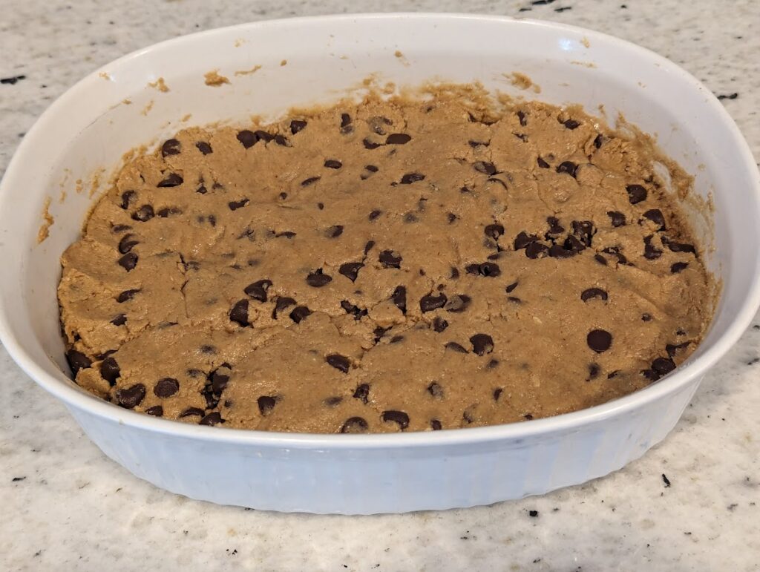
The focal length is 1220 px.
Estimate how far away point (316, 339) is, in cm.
44.6
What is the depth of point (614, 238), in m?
0.477
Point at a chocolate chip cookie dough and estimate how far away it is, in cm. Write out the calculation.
Position in the image: (387, 271)
Opposite edges: (59, 288), (697, 252)
Apparent size = sqrt((697 - 59)^2 + (288 - 252)^2) = 639 px
Actual size ≈ 24.5 cm
Distance from the camera = focal length * actual size / apparent size = 1220 * 24.5 / 639 = 46.8 cm
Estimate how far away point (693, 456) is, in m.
0.441
